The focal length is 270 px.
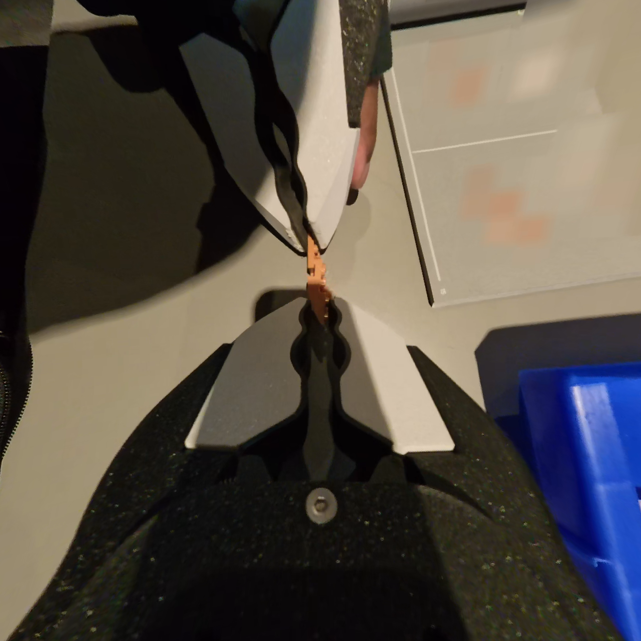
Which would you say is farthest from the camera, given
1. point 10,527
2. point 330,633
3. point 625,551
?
point 10,527

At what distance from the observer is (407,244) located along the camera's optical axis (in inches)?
6.28

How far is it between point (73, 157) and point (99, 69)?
67mm

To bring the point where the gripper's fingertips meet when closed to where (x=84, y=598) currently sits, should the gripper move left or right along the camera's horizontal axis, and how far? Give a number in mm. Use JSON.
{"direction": "left", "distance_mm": 34}

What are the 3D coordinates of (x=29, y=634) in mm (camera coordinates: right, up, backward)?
(-42, -45, -39)

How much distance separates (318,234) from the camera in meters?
0.134

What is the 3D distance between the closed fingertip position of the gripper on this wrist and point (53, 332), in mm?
157

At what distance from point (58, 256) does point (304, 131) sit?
6.58 inches

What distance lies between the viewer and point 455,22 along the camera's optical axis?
0.178m

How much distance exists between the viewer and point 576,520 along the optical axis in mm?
98

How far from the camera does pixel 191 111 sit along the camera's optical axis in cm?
11.6

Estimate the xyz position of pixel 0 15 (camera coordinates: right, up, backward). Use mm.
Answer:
(-283, 270, -238)

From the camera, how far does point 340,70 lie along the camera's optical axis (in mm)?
96

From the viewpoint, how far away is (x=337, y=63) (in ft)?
0.313

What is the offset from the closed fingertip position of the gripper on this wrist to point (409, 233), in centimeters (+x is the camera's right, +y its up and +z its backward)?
(5.4, 4.2, -1.7)

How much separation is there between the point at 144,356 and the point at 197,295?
45 millimetres

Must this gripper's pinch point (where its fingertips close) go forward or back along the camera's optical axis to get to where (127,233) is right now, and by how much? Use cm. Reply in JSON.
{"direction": "forward", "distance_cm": 2.2}

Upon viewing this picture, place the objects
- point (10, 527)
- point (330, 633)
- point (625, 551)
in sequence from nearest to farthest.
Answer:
point (330, 633) → point (625, 551) → point (10, 527)

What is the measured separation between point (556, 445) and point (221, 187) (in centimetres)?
21.2

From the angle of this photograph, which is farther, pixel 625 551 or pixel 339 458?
pixel 339 458

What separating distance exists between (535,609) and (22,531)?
0.224 m

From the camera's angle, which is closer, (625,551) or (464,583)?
(464,583)

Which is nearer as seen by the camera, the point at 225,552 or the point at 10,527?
the point at 225,552

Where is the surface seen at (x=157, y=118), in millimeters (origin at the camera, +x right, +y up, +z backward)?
(-108, 133, -177)

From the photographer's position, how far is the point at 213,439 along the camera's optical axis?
65 millimetres

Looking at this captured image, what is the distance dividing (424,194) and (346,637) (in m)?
0.181

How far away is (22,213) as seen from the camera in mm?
165
